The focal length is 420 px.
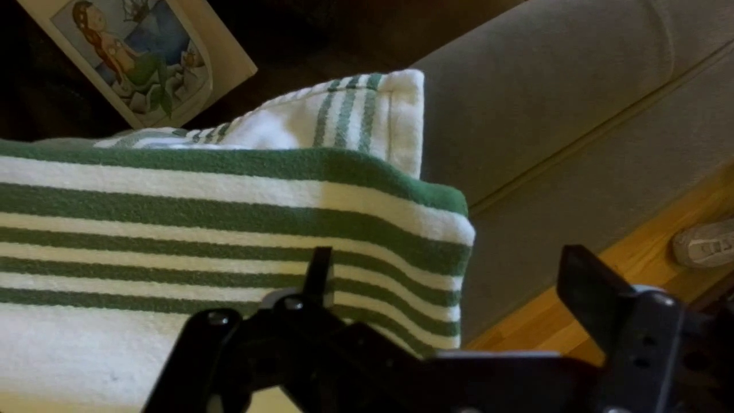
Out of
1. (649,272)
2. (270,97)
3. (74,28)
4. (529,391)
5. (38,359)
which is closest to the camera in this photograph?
(529,391)

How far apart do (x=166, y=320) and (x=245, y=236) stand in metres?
0.046

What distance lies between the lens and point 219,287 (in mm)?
173

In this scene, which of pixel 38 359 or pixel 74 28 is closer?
pixel 38 359

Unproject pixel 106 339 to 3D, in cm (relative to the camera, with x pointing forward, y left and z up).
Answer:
(16.4, 10.2, -5.1)

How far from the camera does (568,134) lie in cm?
23.5

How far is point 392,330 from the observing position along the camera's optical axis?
18.0 centimetres

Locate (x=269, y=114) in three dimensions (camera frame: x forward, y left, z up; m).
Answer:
(0.235, 0.056, 0.053)

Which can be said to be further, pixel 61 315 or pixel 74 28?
pixel 74 28

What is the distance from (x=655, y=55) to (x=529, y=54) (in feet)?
0.251

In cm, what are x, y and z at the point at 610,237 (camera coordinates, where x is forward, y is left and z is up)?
(25.4, -14.5, -1.7)

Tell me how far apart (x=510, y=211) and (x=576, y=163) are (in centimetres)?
4.9

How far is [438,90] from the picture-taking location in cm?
22.4

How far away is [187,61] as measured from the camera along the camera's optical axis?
13.77 inches

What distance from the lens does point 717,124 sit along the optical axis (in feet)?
0.862

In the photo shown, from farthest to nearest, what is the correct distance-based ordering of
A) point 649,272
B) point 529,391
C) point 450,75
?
point 649,272 > point 450,75 > point 529,391

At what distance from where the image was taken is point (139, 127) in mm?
393

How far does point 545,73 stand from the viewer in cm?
22.9

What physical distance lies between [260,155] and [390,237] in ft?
0.219

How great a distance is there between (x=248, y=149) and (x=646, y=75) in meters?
0.226

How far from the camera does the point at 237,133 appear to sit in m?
0.220

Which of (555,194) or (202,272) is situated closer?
(202,272)

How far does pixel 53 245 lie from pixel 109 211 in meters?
0.025
